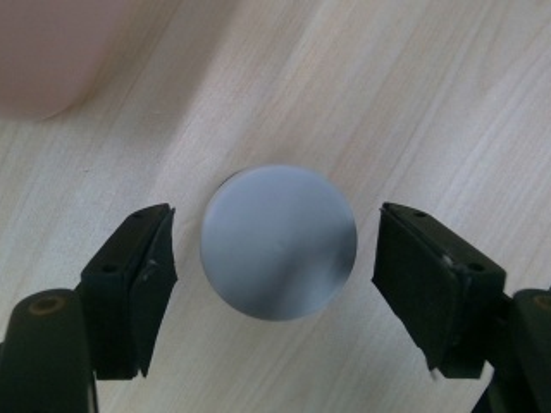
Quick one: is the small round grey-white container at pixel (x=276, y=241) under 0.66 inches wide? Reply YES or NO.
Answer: NO
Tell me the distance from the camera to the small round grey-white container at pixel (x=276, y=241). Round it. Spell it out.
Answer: four inches
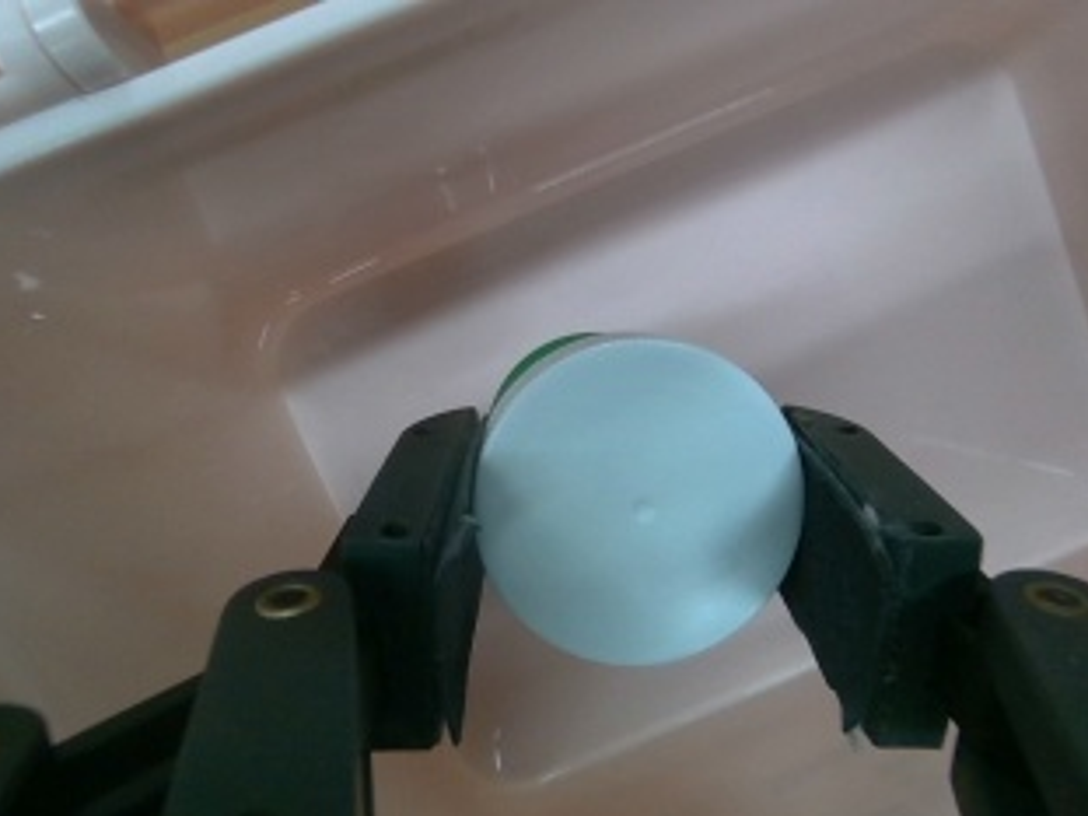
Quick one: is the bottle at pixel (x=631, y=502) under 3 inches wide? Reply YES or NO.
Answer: YES
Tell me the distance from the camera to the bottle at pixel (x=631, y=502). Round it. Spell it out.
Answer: four inches
